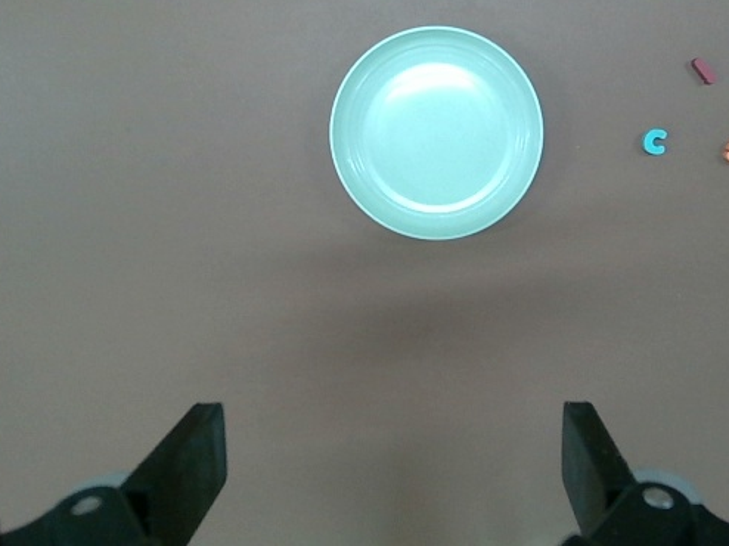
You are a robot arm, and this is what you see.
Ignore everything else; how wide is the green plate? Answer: 0.20 meters
